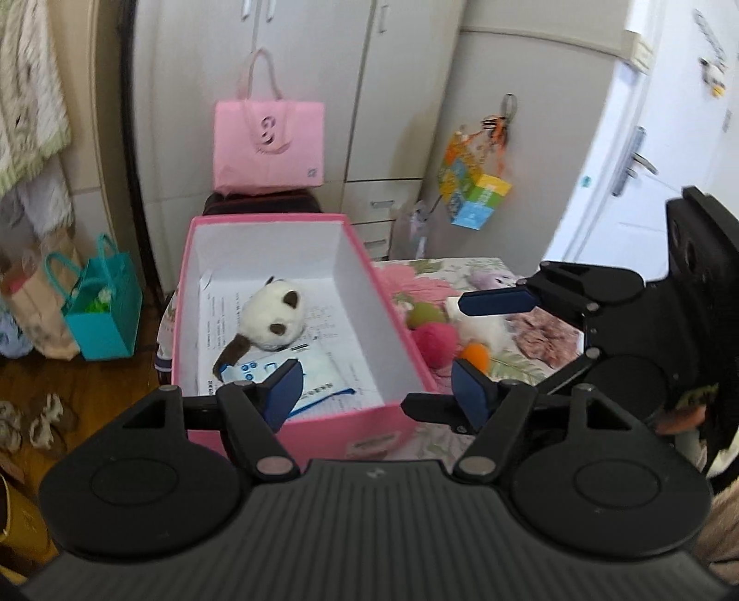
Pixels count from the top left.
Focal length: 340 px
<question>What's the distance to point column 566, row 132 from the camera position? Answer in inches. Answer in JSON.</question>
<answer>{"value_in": 28.5}</answer>
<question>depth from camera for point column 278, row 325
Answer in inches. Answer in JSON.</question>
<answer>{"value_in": 13.9}</answer>
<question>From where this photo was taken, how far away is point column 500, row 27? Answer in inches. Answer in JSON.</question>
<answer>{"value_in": 32.8}</answer>
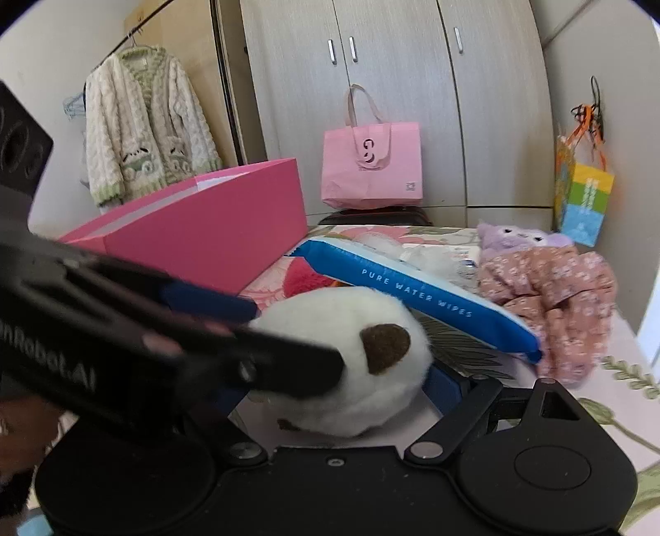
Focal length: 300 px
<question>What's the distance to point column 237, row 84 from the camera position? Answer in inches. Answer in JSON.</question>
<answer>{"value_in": 41.8}</answer>
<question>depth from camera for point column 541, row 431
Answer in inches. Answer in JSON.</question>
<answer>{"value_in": 2.0}</answer>
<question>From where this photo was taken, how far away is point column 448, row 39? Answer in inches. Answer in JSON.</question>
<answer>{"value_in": 27.3}</answer>
